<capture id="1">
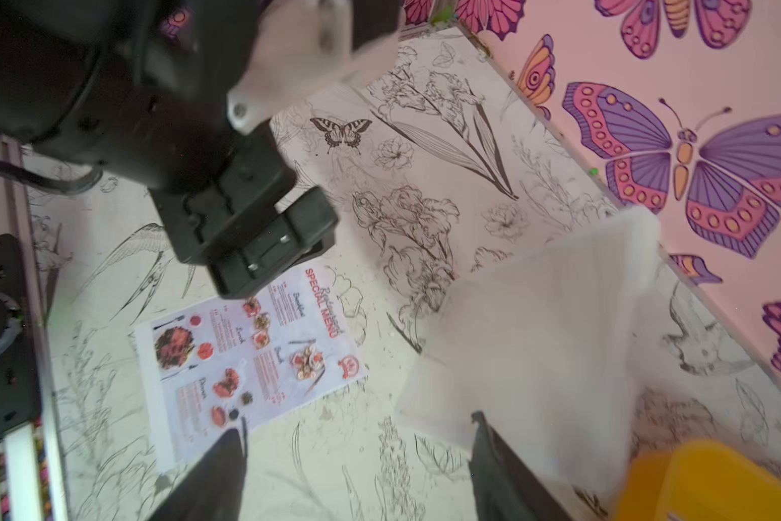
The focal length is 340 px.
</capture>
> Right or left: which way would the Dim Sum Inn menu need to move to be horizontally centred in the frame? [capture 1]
Right
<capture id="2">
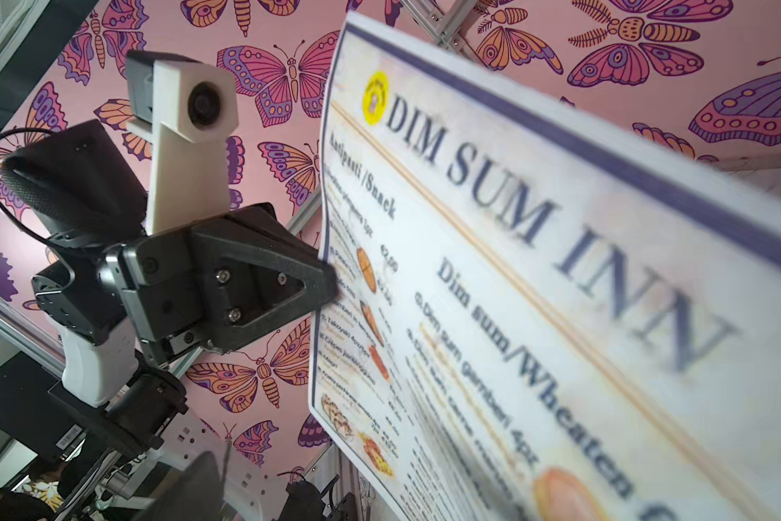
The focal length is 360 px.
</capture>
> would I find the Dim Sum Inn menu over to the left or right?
Right
